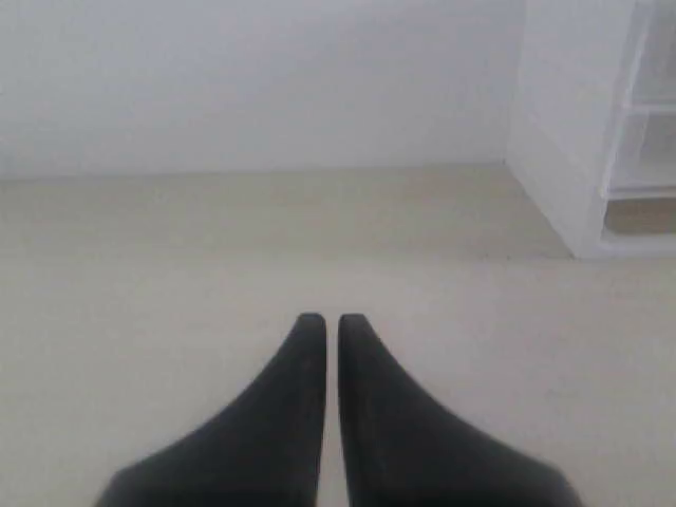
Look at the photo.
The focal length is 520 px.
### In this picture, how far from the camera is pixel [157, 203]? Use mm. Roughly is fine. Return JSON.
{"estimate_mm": 603}

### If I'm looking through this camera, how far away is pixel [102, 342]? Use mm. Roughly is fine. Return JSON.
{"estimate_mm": 399}

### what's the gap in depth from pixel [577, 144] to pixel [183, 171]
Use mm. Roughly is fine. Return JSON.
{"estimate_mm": 189}

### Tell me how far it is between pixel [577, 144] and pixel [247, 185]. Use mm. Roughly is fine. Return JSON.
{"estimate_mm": 364}

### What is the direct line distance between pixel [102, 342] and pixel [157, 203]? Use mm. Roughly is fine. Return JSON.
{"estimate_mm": 237}

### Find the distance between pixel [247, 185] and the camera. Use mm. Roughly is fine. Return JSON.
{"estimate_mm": 635}

